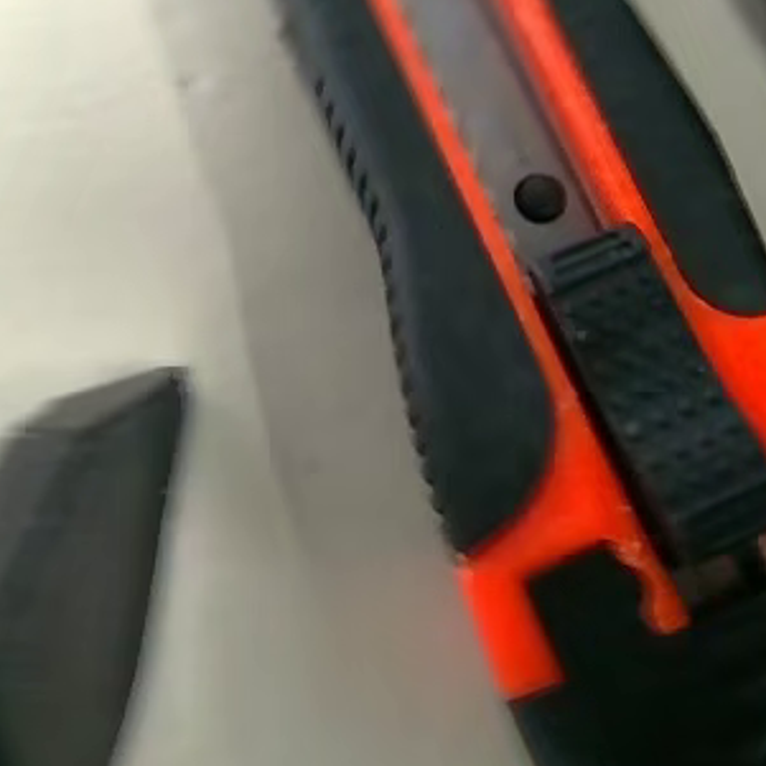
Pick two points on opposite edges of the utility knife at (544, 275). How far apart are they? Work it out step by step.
True span ≈ 3.5 cm
Endpoints: (393, 329), (744, 205)
Apparent span = √((744 - 393)² + (329 - 205)²) = 372 px
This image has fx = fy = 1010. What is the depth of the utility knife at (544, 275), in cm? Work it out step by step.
Depth = focal length × true span / apparent span = 1010 × 3.5 / 372 = 9.5 cm
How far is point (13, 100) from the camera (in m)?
0.111
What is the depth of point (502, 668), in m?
0.087
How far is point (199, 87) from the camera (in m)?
0.112
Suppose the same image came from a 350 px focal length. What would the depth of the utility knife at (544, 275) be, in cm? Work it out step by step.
Depth = focal length × true span / apparent span = 350 × 3.5 / 372 = 3.3 cm
